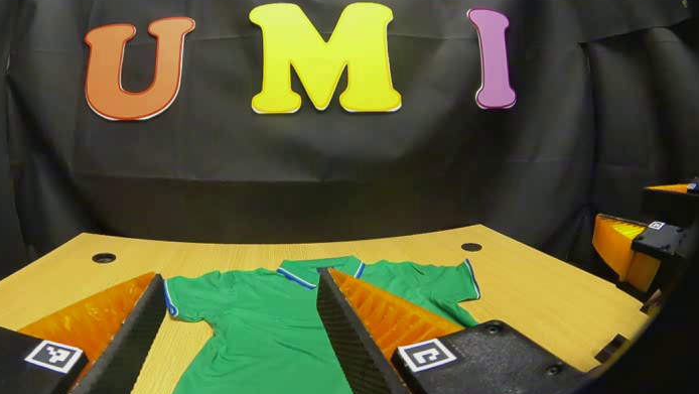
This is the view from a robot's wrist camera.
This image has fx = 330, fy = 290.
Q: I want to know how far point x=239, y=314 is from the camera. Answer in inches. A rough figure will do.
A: The depth is 17 in.
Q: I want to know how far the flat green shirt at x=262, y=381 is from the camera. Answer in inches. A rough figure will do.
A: The depth is 12 in.
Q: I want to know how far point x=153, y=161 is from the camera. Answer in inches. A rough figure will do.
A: The depth is 24 in.
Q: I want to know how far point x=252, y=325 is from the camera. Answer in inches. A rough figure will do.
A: The depth is 16 in.
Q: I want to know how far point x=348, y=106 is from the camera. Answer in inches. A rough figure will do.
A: The depth is 27 in.
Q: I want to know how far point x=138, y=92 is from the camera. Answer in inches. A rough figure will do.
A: The depth is 23 in.
